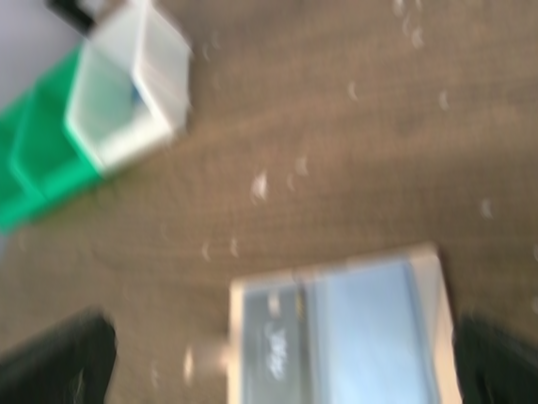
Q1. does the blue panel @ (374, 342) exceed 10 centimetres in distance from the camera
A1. Yes

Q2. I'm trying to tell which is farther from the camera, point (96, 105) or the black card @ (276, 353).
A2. Point (96, 105)

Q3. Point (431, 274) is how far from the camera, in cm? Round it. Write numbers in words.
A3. Twenty-one centimetres

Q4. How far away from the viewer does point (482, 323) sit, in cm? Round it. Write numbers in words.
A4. Eight centimetres

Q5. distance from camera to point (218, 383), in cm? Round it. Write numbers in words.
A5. Twenty-eight centimetres

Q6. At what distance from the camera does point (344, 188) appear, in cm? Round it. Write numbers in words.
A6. Twenty-eight centimetres

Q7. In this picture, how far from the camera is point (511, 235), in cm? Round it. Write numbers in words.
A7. Twenty centimetres

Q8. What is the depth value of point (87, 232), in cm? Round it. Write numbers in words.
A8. Forty-six centimetres

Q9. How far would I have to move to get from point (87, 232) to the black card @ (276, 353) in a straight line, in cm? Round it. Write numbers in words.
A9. Thirty-two centimetres

